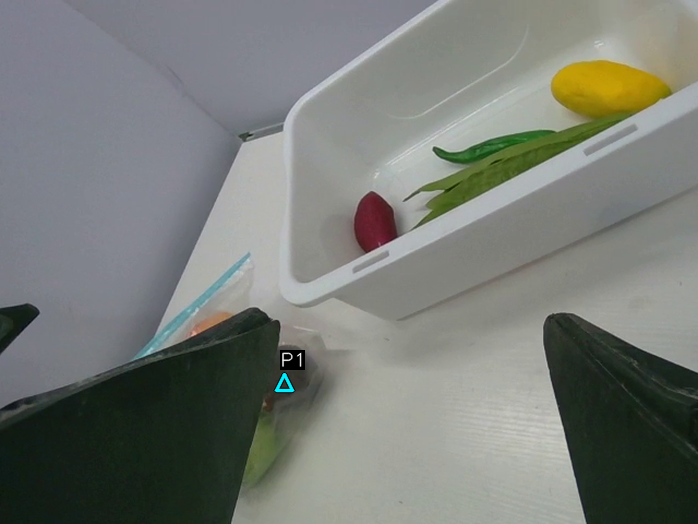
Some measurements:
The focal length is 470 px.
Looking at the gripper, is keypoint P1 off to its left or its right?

left

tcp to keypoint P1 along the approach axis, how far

160 mm

